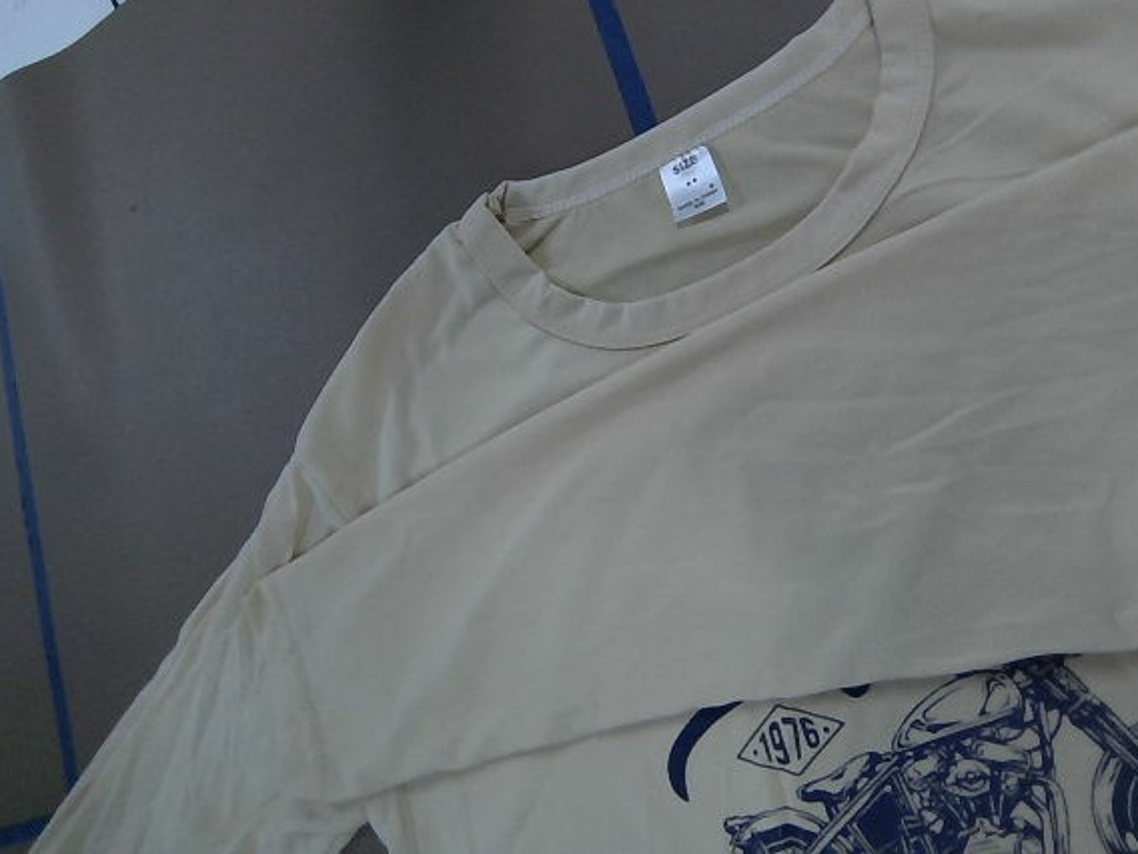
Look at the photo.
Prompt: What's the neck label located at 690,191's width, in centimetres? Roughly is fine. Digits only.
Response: 2

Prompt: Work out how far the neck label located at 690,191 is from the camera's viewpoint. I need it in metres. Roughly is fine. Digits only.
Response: 0.34

